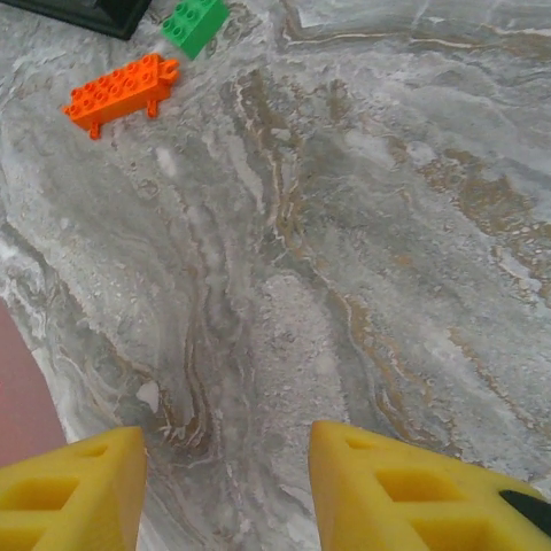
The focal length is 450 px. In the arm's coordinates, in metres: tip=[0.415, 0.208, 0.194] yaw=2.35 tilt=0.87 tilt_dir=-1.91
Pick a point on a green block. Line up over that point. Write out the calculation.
Green block: pixel (193, 23)
Spot straight below the gripper: (376, 427)
Gap right in the picture ≈ -0.097 m
Gap up in the picture ≈ 0.301 m
Picture right, in the arm's axes = (cos(yaw), sin(yaw)) = (cos(2.35), sin(2.35)) = (-0.703, 0.711)
Picture up, in the arm's axes = (-sin(yaw), cos(yaw)) = (-0.711, -0.703)
Move = gap right · picture right + gap up · picture up = -0.097 · (-0.703, 0.711) + 0.301 · (-0.711, -0.703) = (-0.146, -0.281) m
Target = tip + move = (0.415, 0.208) + (-0.146, -0.281) = (0.269, -0.073) m
Distance to move = √((-0.146)² + (-0.281)²) = 0.317 m
Lined up to begin with (within 0.02 m)? 0.317 ≥ 0.02, so no
